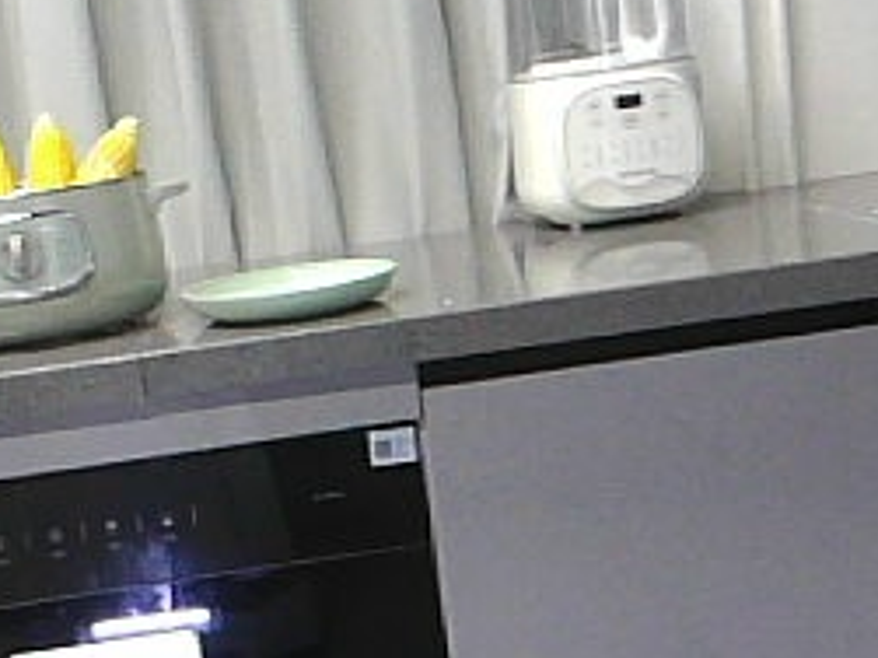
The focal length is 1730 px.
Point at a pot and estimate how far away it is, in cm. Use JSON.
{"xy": [57, 260], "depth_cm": 149.6}
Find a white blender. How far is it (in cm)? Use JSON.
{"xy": [606, 127], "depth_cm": 183.2}
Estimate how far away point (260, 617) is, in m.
1.50
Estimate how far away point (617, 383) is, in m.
1.47
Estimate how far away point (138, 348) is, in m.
1.48
